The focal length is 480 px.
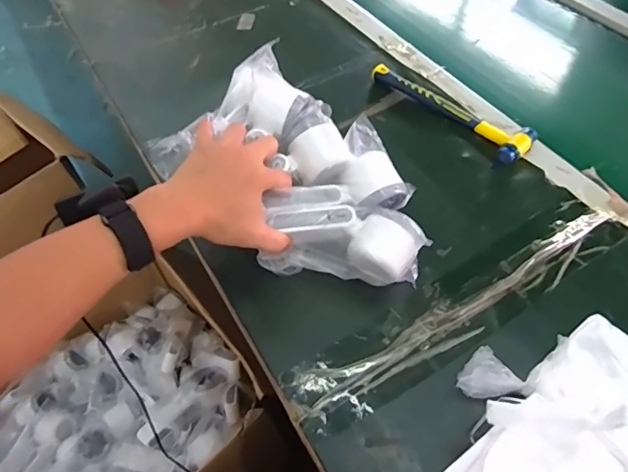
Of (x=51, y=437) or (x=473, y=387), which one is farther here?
(x=51, y=437)

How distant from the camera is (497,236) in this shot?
531 millimetres

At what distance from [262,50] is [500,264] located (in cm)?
35.1

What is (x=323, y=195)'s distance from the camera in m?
0.468

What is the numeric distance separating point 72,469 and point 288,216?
63.5 cm

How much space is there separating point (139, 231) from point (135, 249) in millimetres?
15

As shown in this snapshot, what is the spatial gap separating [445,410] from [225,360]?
541 mm

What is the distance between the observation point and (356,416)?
42.3 cm

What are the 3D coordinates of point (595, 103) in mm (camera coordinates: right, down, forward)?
(958, -451, 1617)

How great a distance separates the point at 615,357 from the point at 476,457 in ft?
0.476

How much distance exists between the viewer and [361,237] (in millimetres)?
463

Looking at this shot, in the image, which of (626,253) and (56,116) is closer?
(626,253)

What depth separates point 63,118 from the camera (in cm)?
187.8

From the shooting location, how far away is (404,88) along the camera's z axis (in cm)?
67.2

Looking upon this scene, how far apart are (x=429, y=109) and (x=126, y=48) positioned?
0.513 m

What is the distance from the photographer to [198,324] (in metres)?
1.004

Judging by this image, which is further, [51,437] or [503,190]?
[51,437]

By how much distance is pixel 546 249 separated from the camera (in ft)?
1.670

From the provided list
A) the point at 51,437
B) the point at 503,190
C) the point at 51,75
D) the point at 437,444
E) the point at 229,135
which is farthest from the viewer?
the point at 51,75

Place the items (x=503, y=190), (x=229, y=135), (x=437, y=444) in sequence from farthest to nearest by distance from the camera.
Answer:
1. (x=503, y=190)
2. (x=229, y=135)
3. (x=437, y=444)

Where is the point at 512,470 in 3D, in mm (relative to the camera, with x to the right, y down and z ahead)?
(145, 172, 348)

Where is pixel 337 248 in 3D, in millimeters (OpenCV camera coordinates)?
(25, 13, 498)

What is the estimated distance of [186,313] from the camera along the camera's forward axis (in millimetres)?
1016
